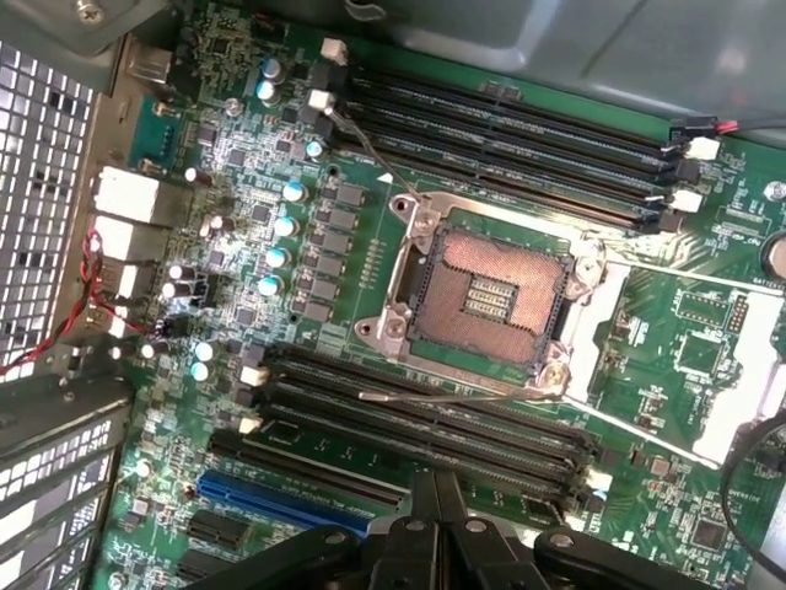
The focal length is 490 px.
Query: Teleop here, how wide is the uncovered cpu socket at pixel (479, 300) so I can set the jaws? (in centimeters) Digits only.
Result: 9
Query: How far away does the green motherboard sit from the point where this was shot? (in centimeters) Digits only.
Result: 20
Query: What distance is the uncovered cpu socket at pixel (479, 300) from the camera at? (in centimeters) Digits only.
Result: 21
